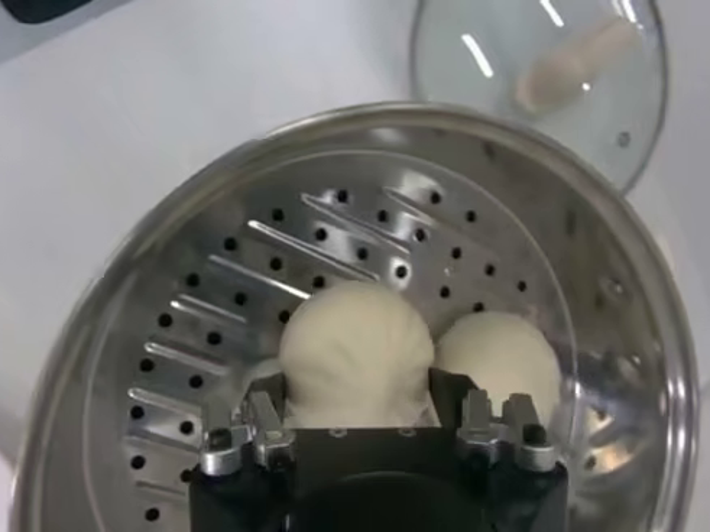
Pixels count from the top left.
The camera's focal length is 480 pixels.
**What's the range from the camera to the baozi at <356, 352>? Roughly is fine.**
around 0.23 m

**Which one is deeper in the image, pixel <142, 73> or pixel <237, 201>?**
pixel <142, 73>

**What distance separates pixel <680, 117> from the camera? Roughly is fine.**
around 0.52 m

**Which is closer to where the photo was taken from, pixel <558, 284> or pixel <195, 305>?**
pixel <195, 305>

